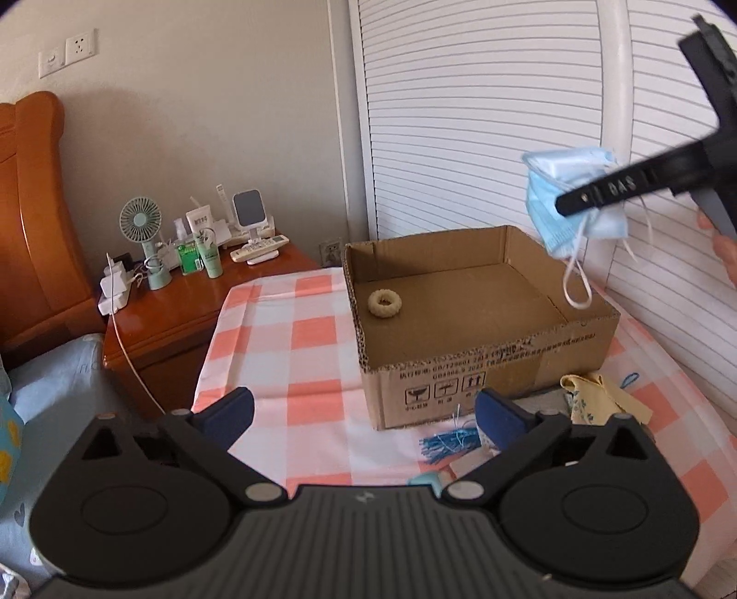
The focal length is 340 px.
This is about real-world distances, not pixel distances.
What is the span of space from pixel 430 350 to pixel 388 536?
1.018ft

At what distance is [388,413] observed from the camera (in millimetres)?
276

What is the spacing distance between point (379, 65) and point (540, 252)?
72.7 centimetres

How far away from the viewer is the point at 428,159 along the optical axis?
78.4 cm

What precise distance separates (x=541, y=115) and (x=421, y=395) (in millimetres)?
533

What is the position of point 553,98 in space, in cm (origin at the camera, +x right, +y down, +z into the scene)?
(32.5, -36.1, 43.6)

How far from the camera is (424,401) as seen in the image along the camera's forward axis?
0.898 ft

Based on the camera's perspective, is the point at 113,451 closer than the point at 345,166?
Yes

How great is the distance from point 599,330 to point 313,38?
102.8 centimetres

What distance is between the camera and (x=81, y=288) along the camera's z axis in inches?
22.45

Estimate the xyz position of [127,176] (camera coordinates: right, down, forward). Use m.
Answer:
(-0.621, -0.353, 0.699)

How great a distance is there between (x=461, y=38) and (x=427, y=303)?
22.69 inches

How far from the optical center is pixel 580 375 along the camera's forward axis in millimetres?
300

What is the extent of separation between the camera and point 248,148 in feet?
2.807

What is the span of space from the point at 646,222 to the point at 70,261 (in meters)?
1.059

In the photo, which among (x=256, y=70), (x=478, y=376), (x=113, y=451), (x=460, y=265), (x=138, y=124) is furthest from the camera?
(x=256, y=70)

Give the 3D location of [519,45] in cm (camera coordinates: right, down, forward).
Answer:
(28.1, -47.6, 43.2)

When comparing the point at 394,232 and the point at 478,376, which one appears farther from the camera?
the point at 394,232

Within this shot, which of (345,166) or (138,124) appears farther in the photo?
(345,166)

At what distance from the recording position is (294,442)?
29.0cm

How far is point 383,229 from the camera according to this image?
1.090 meters

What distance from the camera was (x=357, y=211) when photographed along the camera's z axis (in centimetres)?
111.4

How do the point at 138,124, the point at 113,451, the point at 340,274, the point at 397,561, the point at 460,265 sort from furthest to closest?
the point at 138,124
the point at 340,274
the point at 460,265
the point at 113,451
the point at 397,561
